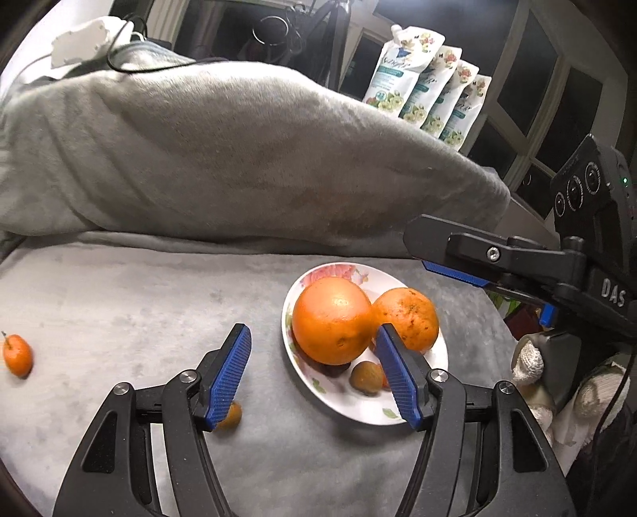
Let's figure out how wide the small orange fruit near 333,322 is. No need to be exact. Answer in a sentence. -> It measures about 6 centimeters.
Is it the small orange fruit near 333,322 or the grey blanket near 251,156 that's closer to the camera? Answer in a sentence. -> The nearer one is the small orange fruit.
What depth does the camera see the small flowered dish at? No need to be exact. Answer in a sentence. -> The depth is 17 centimeters.
